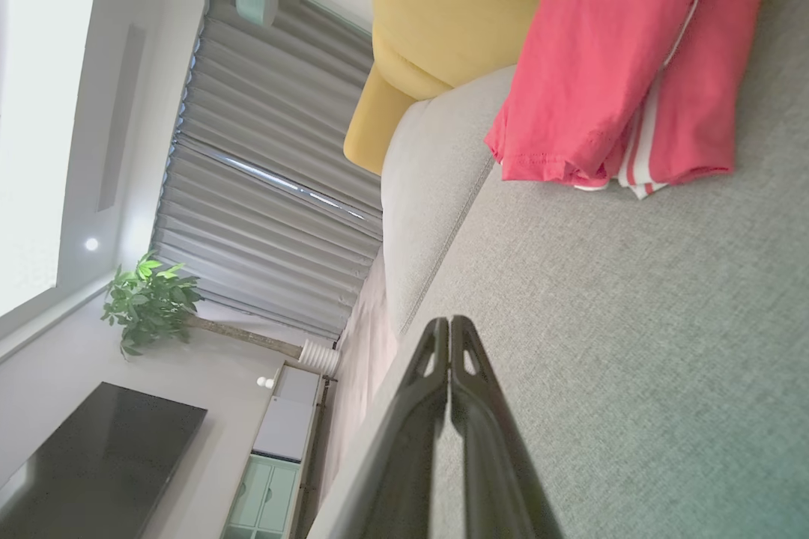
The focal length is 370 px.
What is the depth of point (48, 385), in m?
2.33
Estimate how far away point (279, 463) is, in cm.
231.9
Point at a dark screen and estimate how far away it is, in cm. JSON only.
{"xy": [85, 450], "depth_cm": 206.1}
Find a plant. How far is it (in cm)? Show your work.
Pixel: (149, 302)
Opposite edges: (139, 260), (160, 340)
Apparent size = √((160 - 139)² + (340 - 260)²) = 83 px
Actual size ≈ 68.3 cm
Distance from the camera = focal length × actual size / apparent size = 370 × 68.3 / 83 = 304.5 cm
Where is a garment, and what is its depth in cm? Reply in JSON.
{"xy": [616, 89], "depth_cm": 15.8}
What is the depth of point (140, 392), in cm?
253.1
